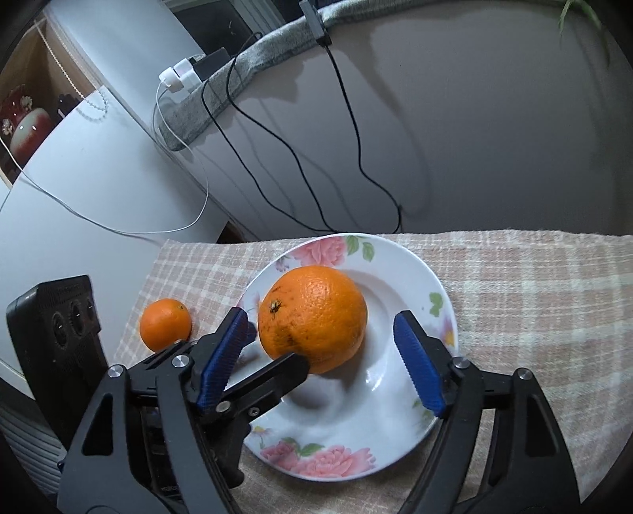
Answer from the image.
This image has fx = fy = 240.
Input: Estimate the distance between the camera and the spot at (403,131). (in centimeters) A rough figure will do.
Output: 29 cm
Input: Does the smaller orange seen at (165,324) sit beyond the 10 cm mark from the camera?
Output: yes
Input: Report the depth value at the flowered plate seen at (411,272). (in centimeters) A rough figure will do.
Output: 15 cm
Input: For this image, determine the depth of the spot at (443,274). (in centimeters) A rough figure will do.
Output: 17 cm
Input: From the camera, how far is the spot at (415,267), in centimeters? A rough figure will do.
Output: 15 cm
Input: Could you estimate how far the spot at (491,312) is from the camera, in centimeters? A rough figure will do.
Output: 13 cm
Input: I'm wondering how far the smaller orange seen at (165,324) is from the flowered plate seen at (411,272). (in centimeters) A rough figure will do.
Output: 26 cm
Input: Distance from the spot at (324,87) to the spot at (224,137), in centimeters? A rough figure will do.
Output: 22 cm
